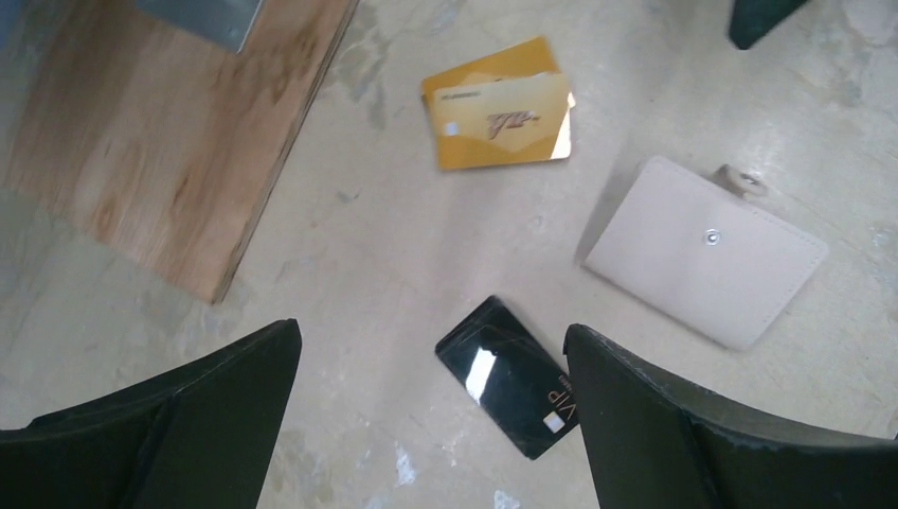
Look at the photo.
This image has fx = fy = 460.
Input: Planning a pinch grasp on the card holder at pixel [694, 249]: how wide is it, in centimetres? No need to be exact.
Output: That'd be about 10 centimetres.
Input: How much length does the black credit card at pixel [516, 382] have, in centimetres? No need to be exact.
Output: Around 9 centimetres, longest side.
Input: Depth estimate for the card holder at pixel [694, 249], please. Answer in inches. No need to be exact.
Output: It's about 10 inches away.
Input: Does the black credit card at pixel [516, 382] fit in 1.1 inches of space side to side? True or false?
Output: False
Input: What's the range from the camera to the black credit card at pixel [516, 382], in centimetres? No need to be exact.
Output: It's about 29 centimetres away.
